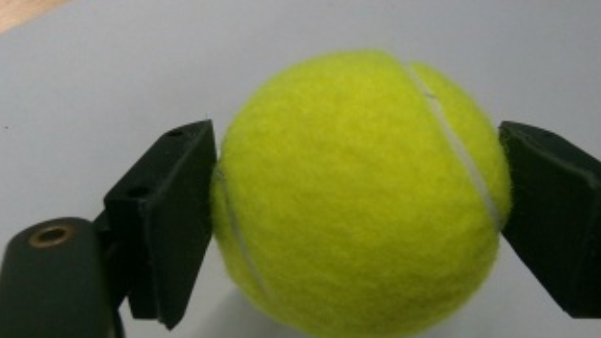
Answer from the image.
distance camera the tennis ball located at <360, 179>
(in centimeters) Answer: The tennis ball located at <360, 179> sits about 7.7cm away.
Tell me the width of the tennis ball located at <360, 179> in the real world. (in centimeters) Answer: About 6.2cm, judging by the image.
